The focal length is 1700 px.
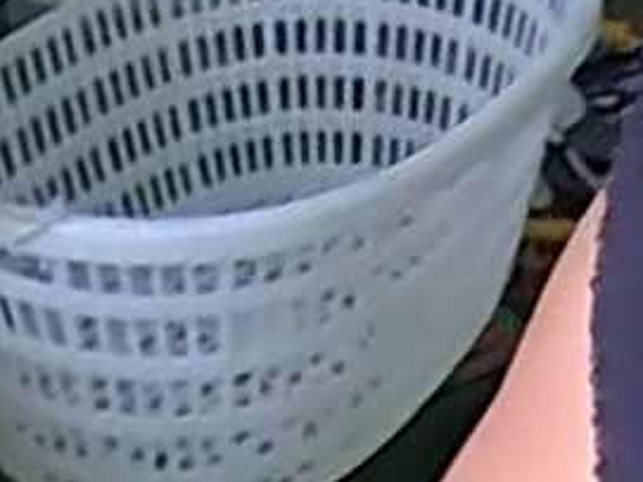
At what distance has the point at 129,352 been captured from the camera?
1123mm

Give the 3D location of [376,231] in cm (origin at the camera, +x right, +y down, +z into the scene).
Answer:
(3.5, -0.6, 108.7)

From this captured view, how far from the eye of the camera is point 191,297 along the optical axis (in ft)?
3.503

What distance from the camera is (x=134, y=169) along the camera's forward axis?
4.876 feet

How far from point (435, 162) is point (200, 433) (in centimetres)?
27.3

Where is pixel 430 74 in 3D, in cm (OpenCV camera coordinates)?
(9.7, -14.8, 150.4)

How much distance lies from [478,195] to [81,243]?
0.289 m

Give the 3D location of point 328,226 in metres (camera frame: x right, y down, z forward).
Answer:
(0.004, -0.009, 1.048)

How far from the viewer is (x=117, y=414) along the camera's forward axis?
1192 mm

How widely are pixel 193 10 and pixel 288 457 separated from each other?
43.1cm

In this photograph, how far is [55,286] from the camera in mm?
1069

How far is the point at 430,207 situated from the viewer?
1108mm

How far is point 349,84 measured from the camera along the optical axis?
1.527 m

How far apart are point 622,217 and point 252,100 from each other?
1.230 meters

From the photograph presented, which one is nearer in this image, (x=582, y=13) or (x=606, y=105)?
(x=582, y=13)

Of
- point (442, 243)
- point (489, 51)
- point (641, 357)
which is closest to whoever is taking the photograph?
point (641, 357)

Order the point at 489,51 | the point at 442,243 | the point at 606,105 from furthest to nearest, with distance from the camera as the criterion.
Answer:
the point at 606,105 → the point at 489,51 → the point at 442,243

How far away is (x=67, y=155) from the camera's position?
1.429 metres

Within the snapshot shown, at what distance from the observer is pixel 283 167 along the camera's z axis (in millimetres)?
1575

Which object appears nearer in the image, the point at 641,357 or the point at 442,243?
the point at 641,357

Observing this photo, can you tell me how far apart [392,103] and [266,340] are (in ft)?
1.532

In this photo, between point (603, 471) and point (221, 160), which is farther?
point (221, 160)

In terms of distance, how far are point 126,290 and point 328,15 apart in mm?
510
